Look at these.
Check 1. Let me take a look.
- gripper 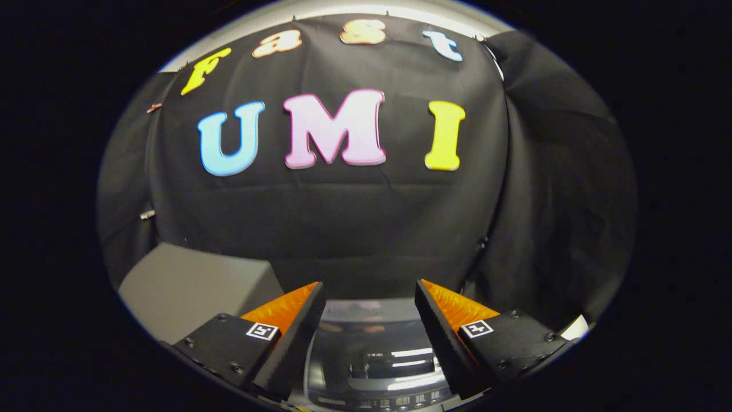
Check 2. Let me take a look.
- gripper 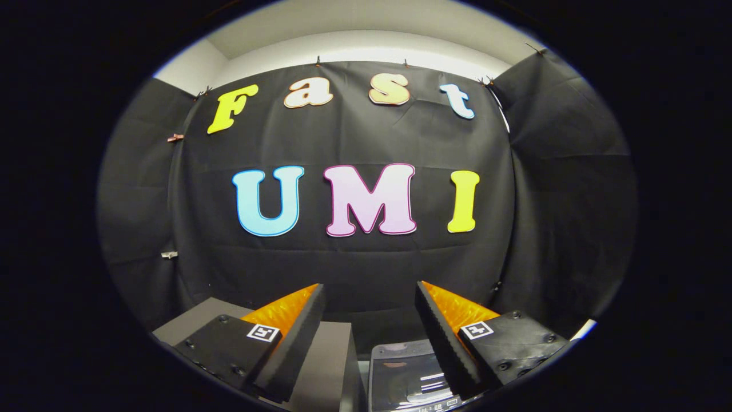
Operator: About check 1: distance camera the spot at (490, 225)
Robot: ~614 mm
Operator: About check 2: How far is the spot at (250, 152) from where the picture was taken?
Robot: ~647 mm
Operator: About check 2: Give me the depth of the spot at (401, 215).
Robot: ~698 mm
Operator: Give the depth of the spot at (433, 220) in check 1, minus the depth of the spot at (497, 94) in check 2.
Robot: -97 mm
